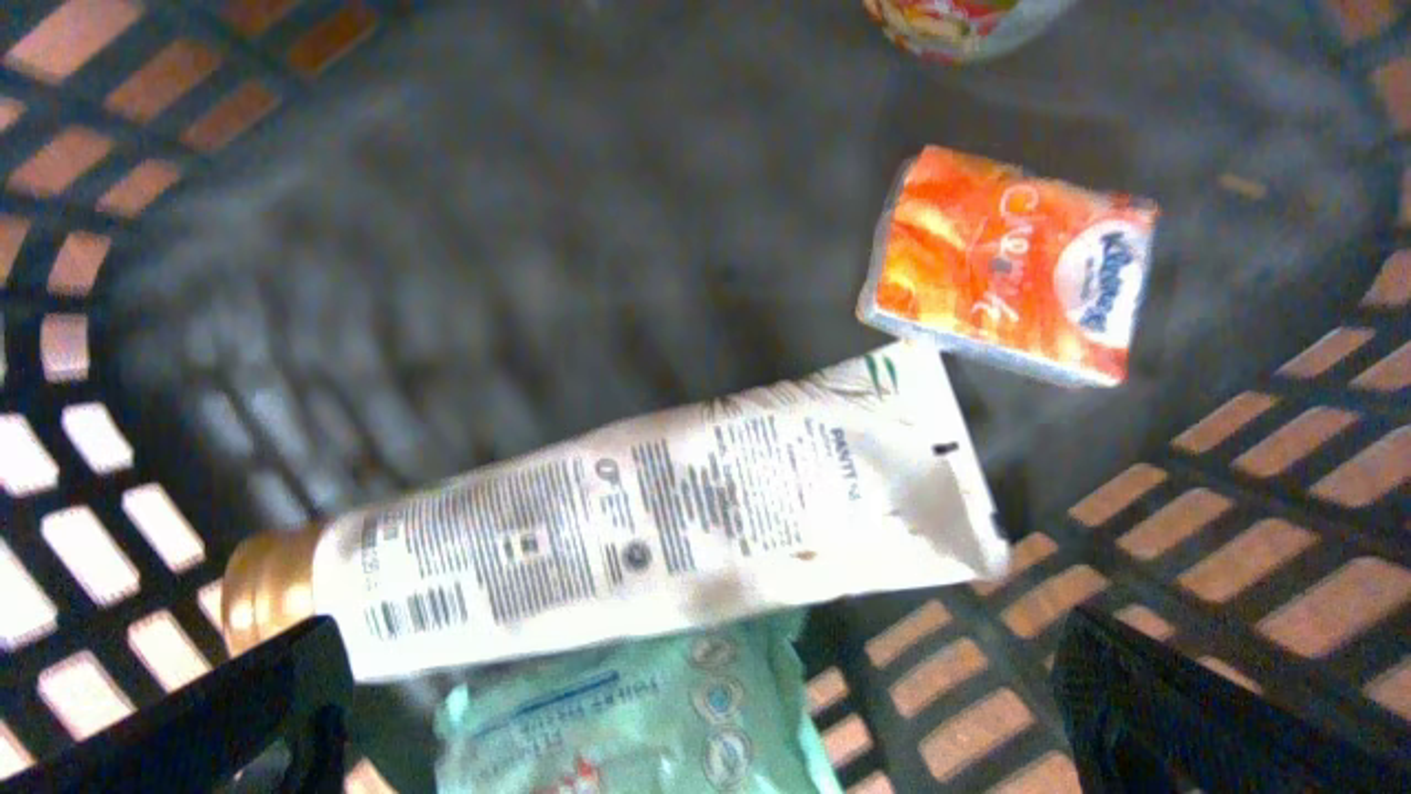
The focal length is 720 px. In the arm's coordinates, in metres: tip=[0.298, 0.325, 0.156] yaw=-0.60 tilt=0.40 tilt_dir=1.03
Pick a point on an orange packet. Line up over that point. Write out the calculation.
Orange packet: pixel (1010, 252)
Going straight down, the gripper lands at: (713, 505)
Gap right in the picture ≈ 0.081 m
Gap up in the picture ≈ 0.069 m
Picture right, in the arm's axes = (cos(yaw), sin(yaw)) = (cos(-0.60), sin(-0.60)) = (0.825, -0.565)
Picture up, in the arm's axes = (-sin(yaw), cos(yaw)) = (0.565, 0.825)
Move = gap right × picture right + gap up × picture up = 0.081 × (0.825, -0.565) + 0.069 × (0.565, 0.825) = (0.106, 0.011) m
New position = tip + move = (0.298, 0.325) + (0.106, 0.011) = (0.404, 0.336) m
Distance to move = √(0.106² + 0.011²) = 0.107 m
Lined up before moving (within 0.02 m)? 0.107 ≥ 0.02, so no
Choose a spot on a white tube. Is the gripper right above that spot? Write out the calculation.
White tube: pixel (790, 495)
Going straight down, the gripper lands at: (713, 505)
Gap right in the picture ≈ 0.021 m
Gap up in the picture ≈ 0.002 m
Picture right, in the arm's axes = (cos(yaw), sin(yaw)) = (cos(-0.60), sin(-0.60)) = (0.825, -0.565)
Picture up, in the arm's axes = (-sin(yaw), cos(yaw)) = (0.565, 0.825)
Move = gap right × picture right + gap up × picture up = 0.021 × (0.825, -0.565) + 0.002 × (0.565, 0.825) = (0.018, -0.010) m
New position = tip + move = (0.298, 0.325) + (0.018, -0.010) = (0.316, 0.315) m
Distance to move = √(0.018² + (-0.010)²) = 0.021 m
Lined up (within 0.02 m)? 0.021 ≥ 0.02, so no
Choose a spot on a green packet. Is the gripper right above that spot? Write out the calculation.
Green packet: pixel (669, 713)
Going straight down, the gripper lands at: (713, 505)
Gap right in the picture ≈ -0.010 m
Gap up in the picture ≈ -0.052 m
Picture right, in the arm's axes = (cos(yaw), sin(yaw)) = (cos(-0.60), sin(-0.60)) = (0.825, -0.565)
Picture up, in the arm's axes = (-sin(yaw), cos(yaw)) = (0.565, 0.825)
Move = gap right × picture right + gap up × picture up = -0.010 × (0.825, -0.565) + (-0.052) × (0.565, 0.825) = (-0.038, -0.037) m
New position = tip + move = (0.298, 0.325) + (-0.038, -0.037) = (0.260, 0.288) m
Distance to move = √((-0.038)² + (-0.037)²) = 0.053 m
Lined up (within 0.02 m)? 0.053 ≥ 0.02, so no
